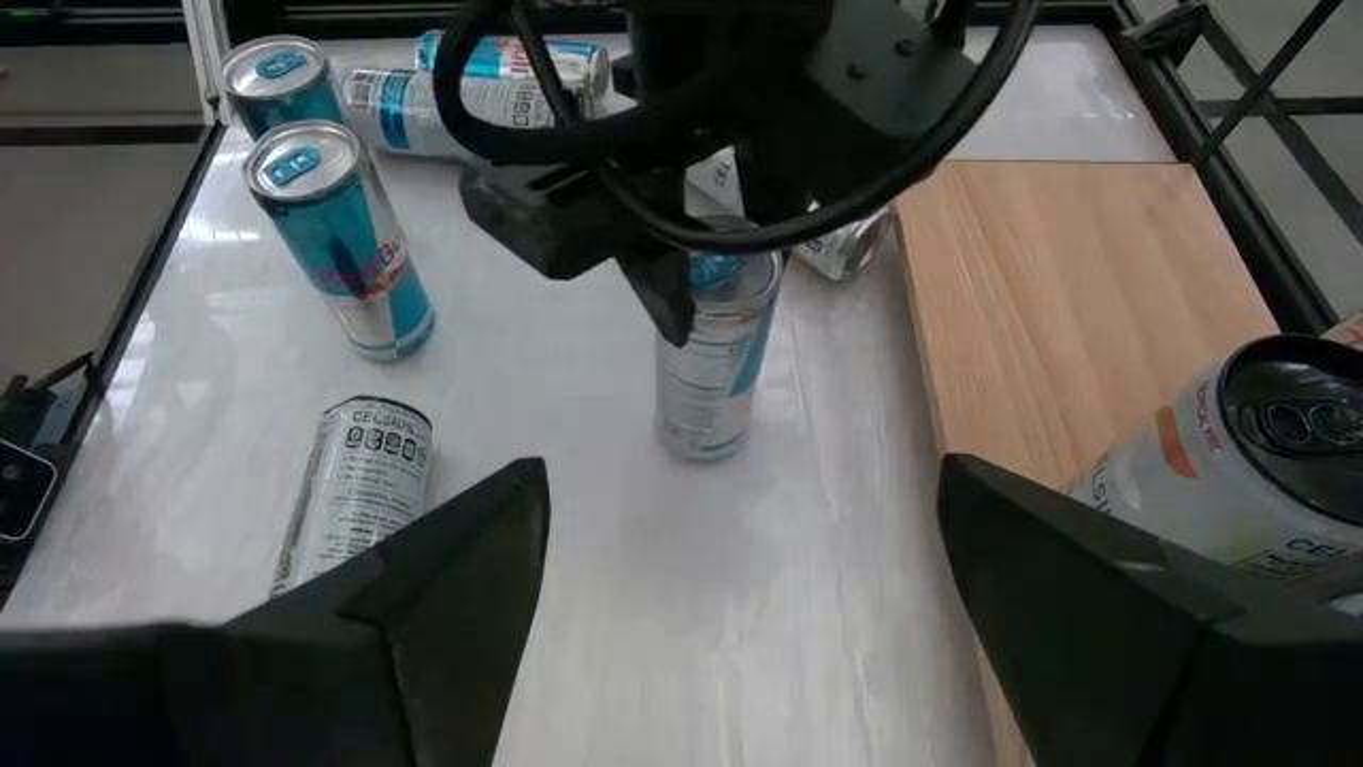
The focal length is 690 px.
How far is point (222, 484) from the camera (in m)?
0.375
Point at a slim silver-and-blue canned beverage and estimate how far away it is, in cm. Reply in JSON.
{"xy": [277, 71], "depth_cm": 34.8}
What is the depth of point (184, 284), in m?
0.448
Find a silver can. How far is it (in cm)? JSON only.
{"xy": [1232, 478], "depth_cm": 17.2}
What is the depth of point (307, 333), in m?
0.428
